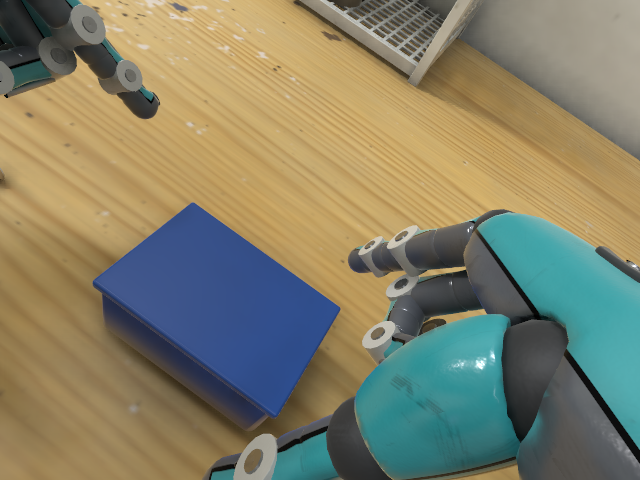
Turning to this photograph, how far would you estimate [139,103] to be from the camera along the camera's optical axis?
13.4 centimetres

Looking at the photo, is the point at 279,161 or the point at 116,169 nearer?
the point at 116,169

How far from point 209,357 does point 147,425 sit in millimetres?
41

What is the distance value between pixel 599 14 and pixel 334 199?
0.437 meters

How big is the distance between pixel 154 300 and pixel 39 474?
0.209 feet

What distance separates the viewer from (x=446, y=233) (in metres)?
0.095

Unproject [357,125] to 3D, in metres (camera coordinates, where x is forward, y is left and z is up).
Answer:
(0.317, -0.029, 0.089)

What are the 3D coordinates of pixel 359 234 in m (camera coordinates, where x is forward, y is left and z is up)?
(0.248, -0.024, 0.003)

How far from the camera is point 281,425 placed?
16.7 centimetres

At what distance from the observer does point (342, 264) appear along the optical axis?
0.753 feet

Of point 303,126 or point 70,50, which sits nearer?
point 70,50

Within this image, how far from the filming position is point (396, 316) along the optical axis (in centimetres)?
10.4

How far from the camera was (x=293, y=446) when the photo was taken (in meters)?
0.074

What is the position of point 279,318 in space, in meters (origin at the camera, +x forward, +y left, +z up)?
(0.155, 0.015, -0.030)

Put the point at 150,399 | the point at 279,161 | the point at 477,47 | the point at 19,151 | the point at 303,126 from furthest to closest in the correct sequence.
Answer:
the point at 477,47 → the point at 303,126 → the point at 279,161 → the point at 19,151 → the point at 150,399

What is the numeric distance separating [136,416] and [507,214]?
0.143 m

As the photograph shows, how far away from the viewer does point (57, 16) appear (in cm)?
11.1

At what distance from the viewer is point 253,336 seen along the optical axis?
147mm

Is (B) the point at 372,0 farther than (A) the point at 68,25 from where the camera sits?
Yes

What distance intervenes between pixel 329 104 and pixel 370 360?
0.670 feet

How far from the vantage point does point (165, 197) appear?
0.691 feet

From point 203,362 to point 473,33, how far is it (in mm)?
556

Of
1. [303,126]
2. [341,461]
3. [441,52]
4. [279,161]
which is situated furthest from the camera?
[441,52]
